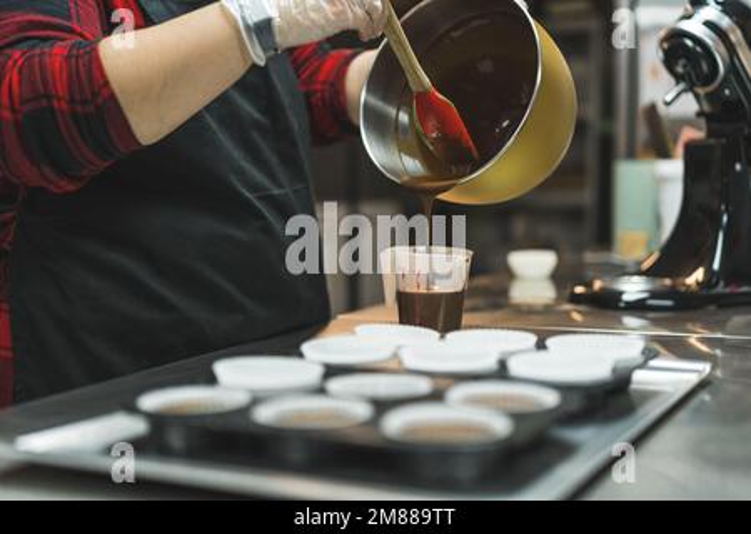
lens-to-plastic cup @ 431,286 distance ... 1.17 m
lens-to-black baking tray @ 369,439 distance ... 0.80 m
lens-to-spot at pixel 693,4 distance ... 1.37 m
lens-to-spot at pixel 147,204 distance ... 1.23 m
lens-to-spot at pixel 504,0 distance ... 1.20 m
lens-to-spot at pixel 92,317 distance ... 1.21 m
